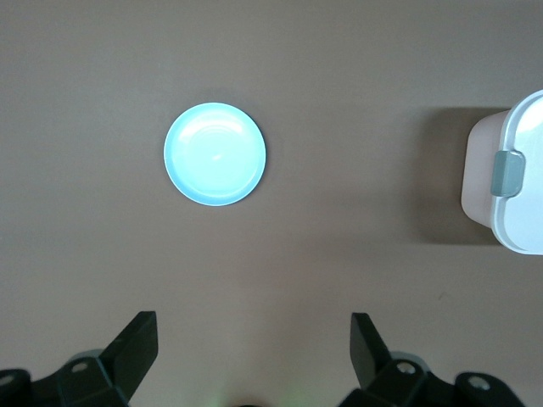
Question: Set the gripper width for the blue plate: how wide is it?
Answer: 18.7 centimeters

Question: Given the white container and the blue plate, return the one closer to the camera.
Answer: The white container

